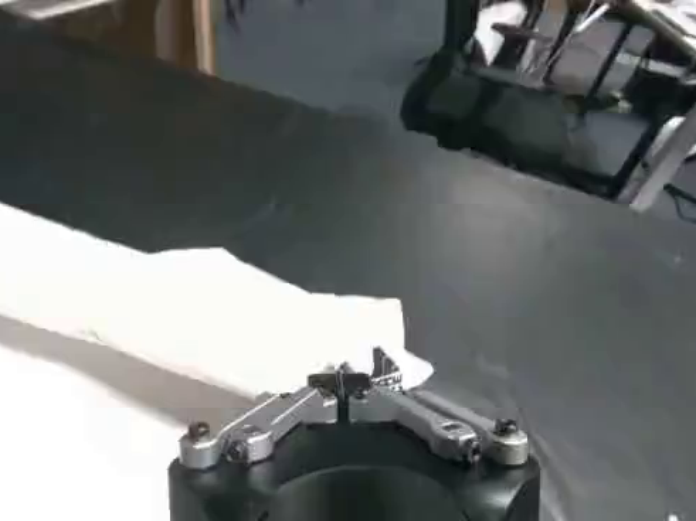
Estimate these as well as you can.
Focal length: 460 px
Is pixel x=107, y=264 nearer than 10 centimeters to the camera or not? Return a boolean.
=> False
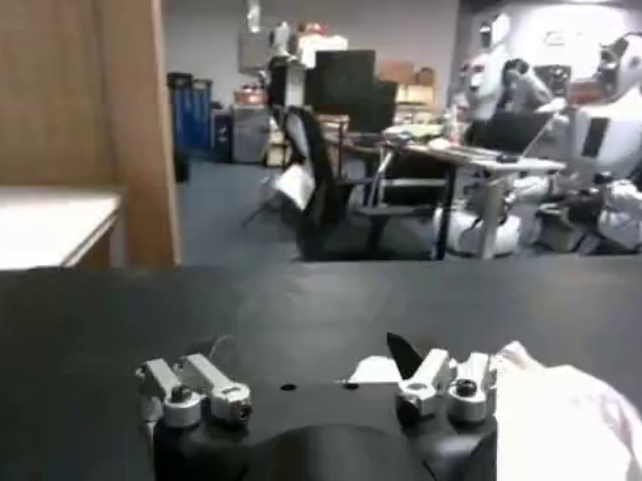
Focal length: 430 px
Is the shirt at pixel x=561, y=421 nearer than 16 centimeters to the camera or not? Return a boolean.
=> False
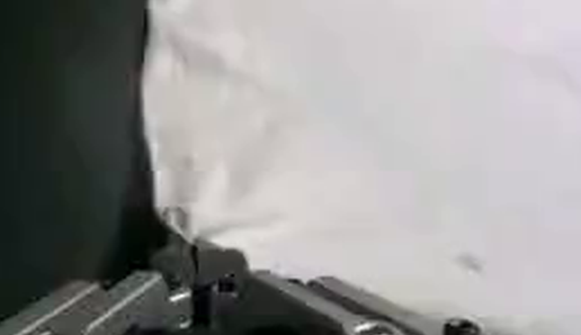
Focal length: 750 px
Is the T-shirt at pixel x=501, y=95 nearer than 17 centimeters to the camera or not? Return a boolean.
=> False
